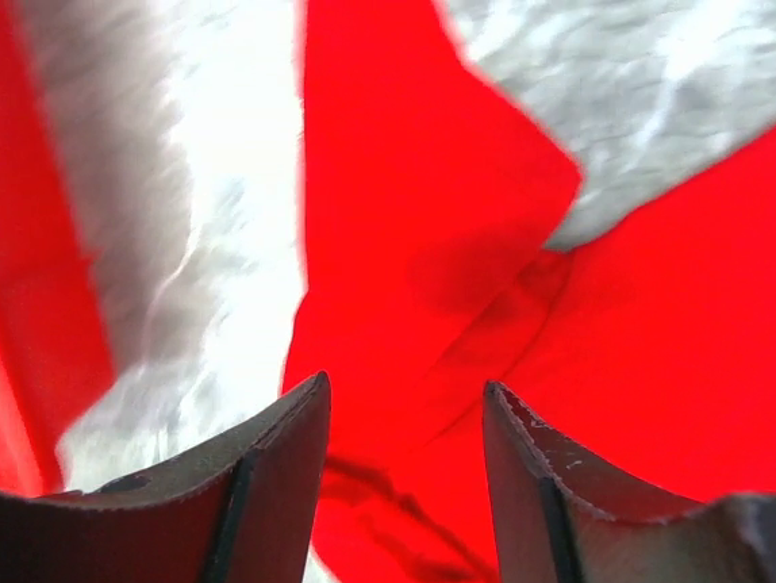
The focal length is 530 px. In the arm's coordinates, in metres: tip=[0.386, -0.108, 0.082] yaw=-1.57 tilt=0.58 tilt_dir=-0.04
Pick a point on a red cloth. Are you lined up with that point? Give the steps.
Red cloth: pixel (688, 344)
Spot straight below the gripper: (409, 321)
Gap right in the picture ≈ 0.117 m
Gap up in the picture ≈ -0.010 m
Picture right, in the arm's axes = (cos(yaw), sin(yaw)) = (cos(-1.57), sin(-1.57)) = (0.001, -1.000)
Picture up, in the arm's axes = (-sin(yaw), cos(yaw)) = (1.000, 0.001)
Move = gap right · picture right + gap up · picture up = 0.117 · (0.001, -1.000) + (-0.010) · (1.000, 0.001) = (-0.010, -0.117) m
Goal = tip + move = (0.386, -0.108) + (-0.010, -0.117) = (0.376, -0.225) m
Length of the move = √((-0.010)² + (-0.117)²) = 0.117 m
Lined up (within 0.02 m)? 0.117 ≥ 0.02, so no
